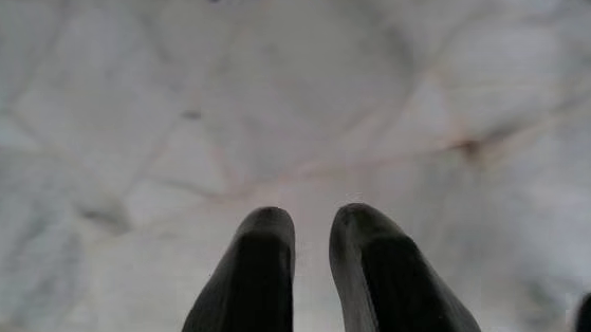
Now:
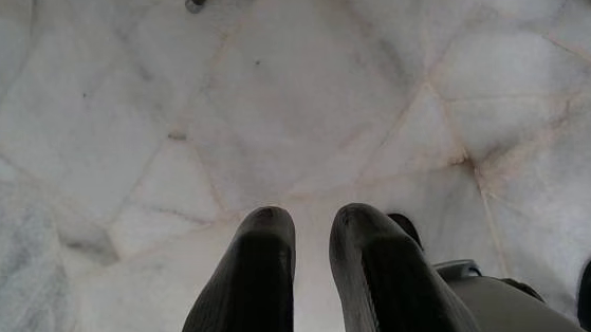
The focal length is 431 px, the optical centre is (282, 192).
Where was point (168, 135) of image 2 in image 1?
[183, 114]
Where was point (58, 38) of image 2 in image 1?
[85, 22]
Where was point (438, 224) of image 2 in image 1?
[438, 204]
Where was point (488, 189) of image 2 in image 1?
[488, 172]
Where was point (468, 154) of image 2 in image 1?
[470, 138]
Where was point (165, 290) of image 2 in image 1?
[173, 260]
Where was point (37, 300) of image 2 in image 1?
[51, 266]
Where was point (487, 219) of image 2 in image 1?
[486, 200]
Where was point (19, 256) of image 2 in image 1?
[37, 224]
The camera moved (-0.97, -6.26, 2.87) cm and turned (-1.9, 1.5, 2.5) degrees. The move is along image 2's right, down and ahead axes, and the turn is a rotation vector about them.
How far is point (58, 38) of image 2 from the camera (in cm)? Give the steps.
In image 1: (85, 22)
Lens distortion: small
With the camera's turn undone = (85, 22) rotated by (1.9, -1.5, -2.5) degrees = (61, 12)
Parallax in y = 12 − 38 = -26 px
Pixels from centre = 12 − 192 = -180 px
Depth = (focal length × move down − pixels from centre × move ahead) / parallax = (431 × (-6.26) − (-180) × 2.87) / (-26) = (-2698.06 − (-516.6)) / (-26) = -2181.46 / (-26) = 83.9 cm
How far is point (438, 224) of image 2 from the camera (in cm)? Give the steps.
In image 1: (438, 204)
Lens distortion: small
With the camera's turn undone = (438, 204) rotated by (1.9, -1.5, -2.5) degrees = (425, 183)
Parallax in y = 183 − 224 = -41 px
Pixels from centre = 183 − 192 = -9 px
Depth = (focal length × move down − pixels from centre × move ahead) / parallax = (431 × (-6.26) − (-9) × 2.87) / (-41) = (-2698.06 − (-25.83)) / (-41) = -2672.23 / (-41) = 65.2 cm
